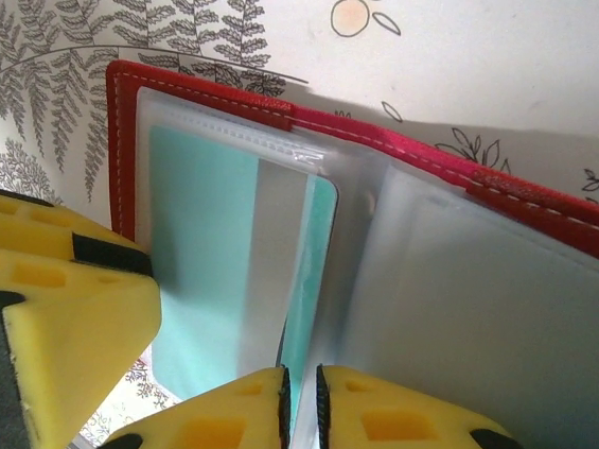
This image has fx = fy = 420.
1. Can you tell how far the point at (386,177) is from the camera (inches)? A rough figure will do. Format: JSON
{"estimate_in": 3}
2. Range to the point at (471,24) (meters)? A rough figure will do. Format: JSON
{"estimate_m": 0.07}
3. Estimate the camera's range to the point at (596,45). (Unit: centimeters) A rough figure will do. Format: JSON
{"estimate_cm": 7}
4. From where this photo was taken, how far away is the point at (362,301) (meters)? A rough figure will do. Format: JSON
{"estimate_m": 0.09}
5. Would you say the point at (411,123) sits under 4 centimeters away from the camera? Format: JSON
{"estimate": false}
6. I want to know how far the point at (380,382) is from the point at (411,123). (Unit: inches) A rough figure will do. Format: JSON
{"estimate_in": 2}
